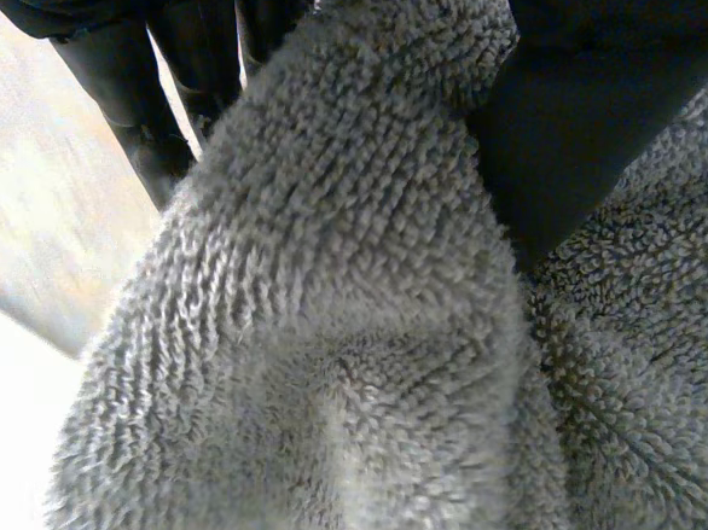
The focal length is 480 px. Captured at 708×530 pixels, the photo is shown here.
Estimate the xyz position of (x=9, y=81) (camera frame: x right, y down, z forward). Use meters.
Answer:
(-0.359, -0.191, 0.485)

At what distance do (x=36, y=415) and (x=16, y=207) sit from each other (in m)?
0.219

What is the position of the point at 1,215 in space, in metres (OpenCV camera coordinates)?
(-0.370, -0.052, 0.487)

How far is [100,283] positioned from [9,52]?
258 millimetres

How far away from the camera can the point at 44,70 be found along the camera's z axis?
0.485 metres

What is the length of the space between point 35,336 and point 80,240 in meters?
0.113

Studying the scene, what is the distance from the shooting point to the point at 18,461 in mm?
470

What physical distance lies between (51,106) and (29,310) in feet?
0.705

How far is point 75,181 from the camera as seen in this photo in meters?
0.486

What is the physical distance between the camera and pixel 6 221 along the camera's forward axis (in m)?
0.487

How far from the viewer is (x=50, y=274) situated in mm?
487

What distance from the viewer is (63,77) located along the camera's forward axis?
19.10 inches

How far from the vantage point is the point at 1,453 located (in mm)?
467

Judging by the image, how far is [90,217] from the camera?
0.486 metres

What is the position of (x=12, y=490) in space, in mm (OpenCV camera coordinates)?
(-352, 233, 473)

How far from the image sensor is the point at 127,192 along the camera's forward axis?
0.486m
